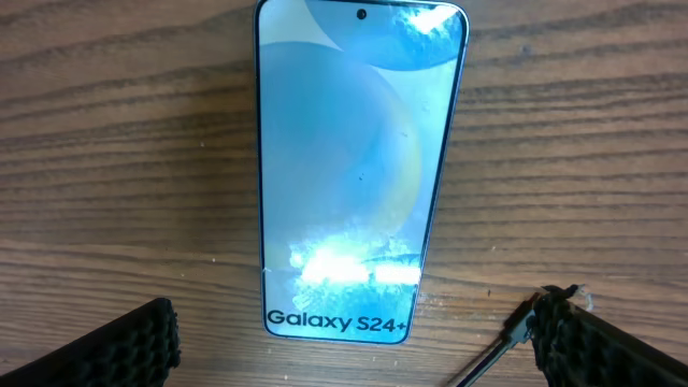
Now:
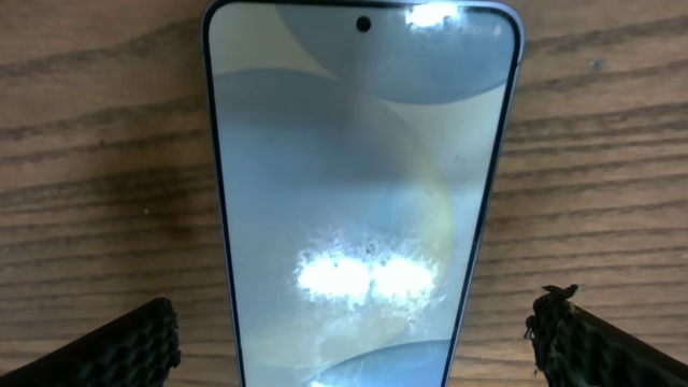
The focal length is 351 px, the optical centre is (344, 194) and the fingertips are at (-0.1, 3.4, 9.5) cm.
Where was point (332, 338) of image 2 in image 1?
[333, 249]
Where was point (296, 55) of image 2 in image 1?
[316, 33]
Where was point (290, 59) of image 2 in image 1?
[312, 36]
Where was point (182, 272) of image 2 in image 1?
[224, 194]
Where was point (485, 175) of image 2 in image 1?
[445, 125]
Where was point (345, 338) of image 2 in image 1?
[342, 249]
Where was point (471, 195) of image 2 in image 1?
[435, 139]
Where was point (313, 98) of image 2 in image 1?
[327, 64]
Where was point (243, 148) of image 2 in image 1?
[278, 102]
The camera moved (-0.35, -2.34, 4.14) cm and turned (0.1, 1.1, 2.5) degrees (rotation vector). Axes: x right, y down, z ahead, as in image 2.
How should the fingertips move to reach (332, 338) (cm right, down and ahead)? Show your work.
In image 1: (333, 249)
Lens distortion: small
Without the rotation = (333, 249) rotated by (-0.1, -1.1, -2.5) degrees = (329, 250)
Shift in y = 250 - 338 = -88 px
Pixels from centre = 250 - 194 = 56 px
Depth = (focal length * move down - pixels from centre * move ahead) / shift = (351 * (-2.34) - 56 * 4.14) / (-88) = (-821.34 - 231.84) / (-88) = -1053.18 / (-88) = 12.0 cm
Right of the camera = (x - centre x) * depth / focal length = (332 - 344) * 12.0 / 351 = -0.4 cm
Down from the camera = (y - centre y) * depth / focal length = (338 - 194) * 12.0 / 351 = 4.9 cm
Offset = (right, down, depth) - fingertips = (-0.4, 4.9, 12.0) - (-0.1, 3.4, 9.5) = (-0.3, 1.5, 2.5) cm
Between the fingers? no
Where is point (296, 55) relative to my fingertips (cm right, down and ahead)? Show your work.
In image 1: (316, 33)
Lens distortion: small
Without the rotation = (316, 33) rotated by (-0.1, -1.1, -2.5) degrees = (302, 35)
Shift in y = 35 - 55 = -20 px
Pixels from centre = 35 - 194 = -159 px
Depth = (focal length * move down - pixels from centre * move ahead) / shift = (351 * (-2.34) - (-159) * 4.14) / (-20) = (-821.34 - (-658.26)) / (-20) = -163.08 / (-20) = 8.2 cm
Right of the camera = (x - centre x) * depth / focal length = (296 - 344) * 8.2 / 351 = -1.1 cm
Down from the camera = (y - centre y) * depth / focal length = (55 - 194) * 8.2 / 351 = -3.2 cm
Offset = (right, down, depth) - fingertips = (-1.1, -3.2, 8.2) - (-0.1, 3.4, 9.5) = (-1.0, -6.6, -1.3) cm
Between the fingers? no
